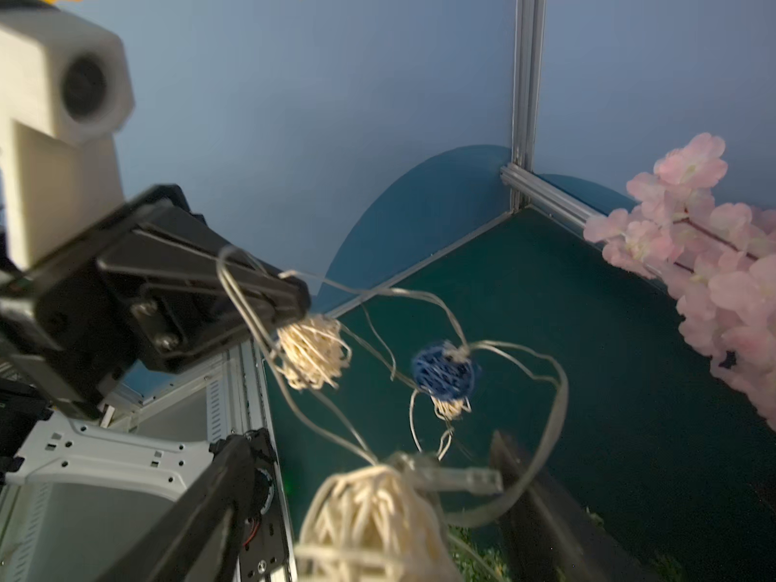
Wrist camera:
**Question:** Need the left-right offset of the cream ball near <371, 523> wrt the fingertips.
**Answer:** Left by 3 millimeters

